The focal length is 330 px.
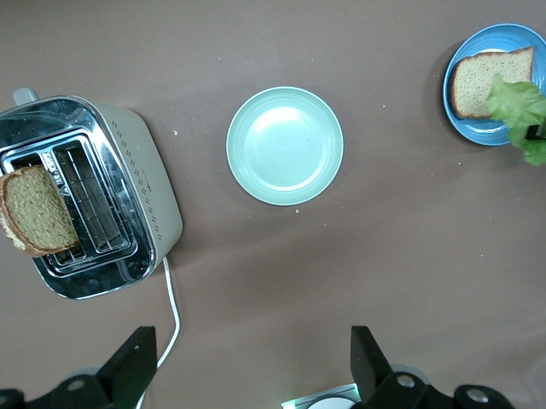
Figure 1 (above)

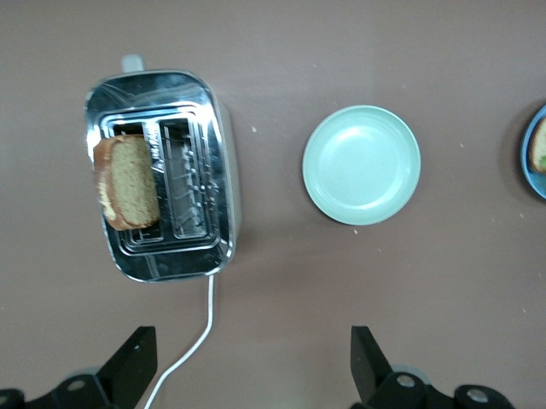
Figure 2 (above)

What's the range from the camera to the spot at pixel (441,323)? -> Somewhere near 63.5 cm.
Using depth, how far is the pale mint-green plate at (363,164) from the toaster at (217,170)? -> I'd say 28.7 cm.
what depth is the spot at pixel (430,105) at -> Looks like 56.6 cm.
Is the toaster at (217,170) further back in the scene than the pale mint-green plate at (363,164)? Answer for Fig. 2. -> no
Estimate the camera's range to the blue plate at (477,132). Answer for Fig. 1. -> Roughly 58.8 cm.
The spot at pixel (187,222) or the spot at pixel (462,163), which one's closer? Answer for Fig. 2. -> The spot at pixel (187,222) is in front.
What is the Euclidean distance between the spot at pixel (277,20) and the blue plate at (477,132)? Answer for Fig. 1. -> Straight line: 40.1 cm.
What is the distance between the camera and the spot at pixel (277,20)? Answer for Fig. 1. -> 54.3 cm, roughly.
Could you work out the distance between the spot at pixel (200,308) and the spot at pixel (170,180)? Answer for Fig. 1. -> They're about 25.3 cm apart.
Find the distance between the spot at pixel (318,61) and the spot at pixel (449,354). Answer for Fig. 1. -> Estimated: 63.9 cm.
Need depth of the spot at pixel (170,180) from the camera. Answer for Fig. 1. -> The camera is 58.4 cm from the spot at pixel (170,180).
